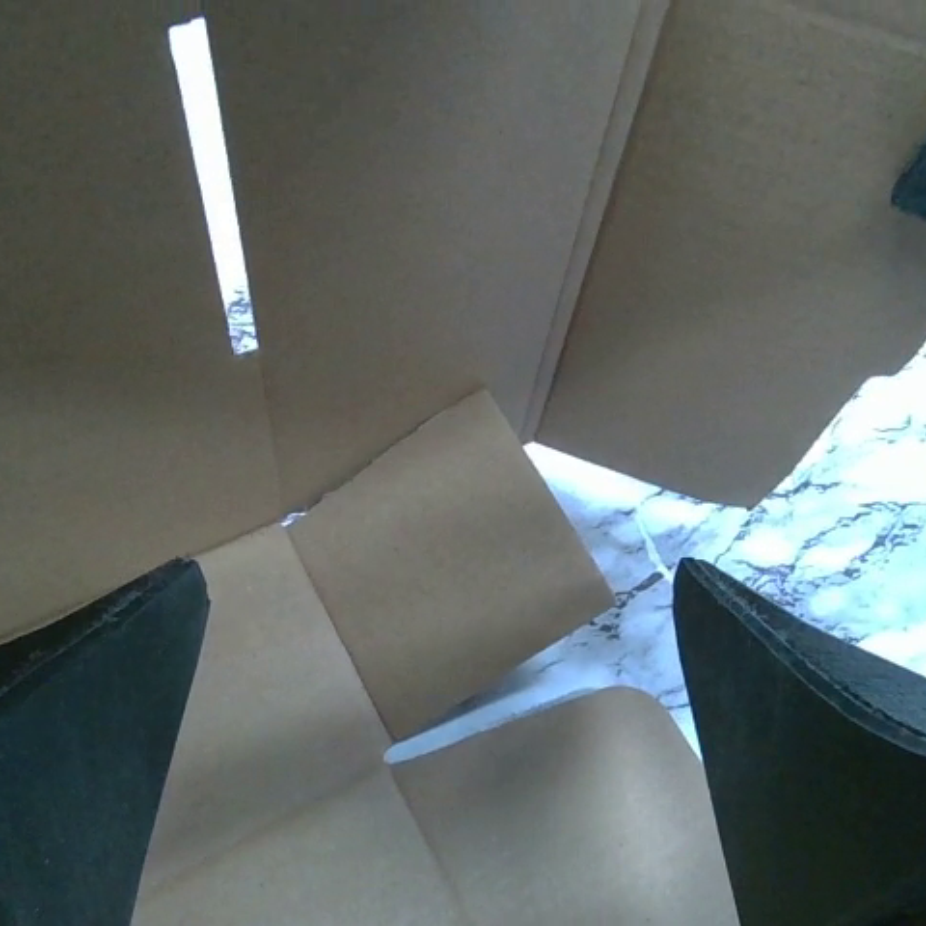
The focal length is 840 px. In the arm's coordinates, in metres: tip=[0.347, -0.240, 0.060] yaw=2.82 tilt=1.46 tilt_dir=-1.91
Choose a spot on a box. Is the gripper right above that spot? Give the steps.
Box: pixel (573, 222)
Going straight down, the gripper lands at: (413, 666)
Gap right in the picture ≈ 0.020 m
Gap up in the picture ≈ 0.056 m
Picture right, in the arm's axes = (cos(yaw), sin(yaw)) = (cos(2.82), sin(2.82)) = (-0.949, 0.316)
Picture up, in the arm's axes = (-sin(yaw), cos(yaw)) = (-0.316, -0.949)
Move = gap right × picture right + gap up × picture up = 0.020 × (-0.949, 0.316) + 0.056 × (-0.316, -0.949) = (-0.037, -0.047) m
Goal = tip + move = (0.347, -0.240) + (-0.037, -0.047) = (0.310, -0.287) m
Length of the move = √((-0.037)² + (-0.047)²) = 0.060 m
Lined up (within 0.02 m)? 0.060 ≥ 0.02, so no
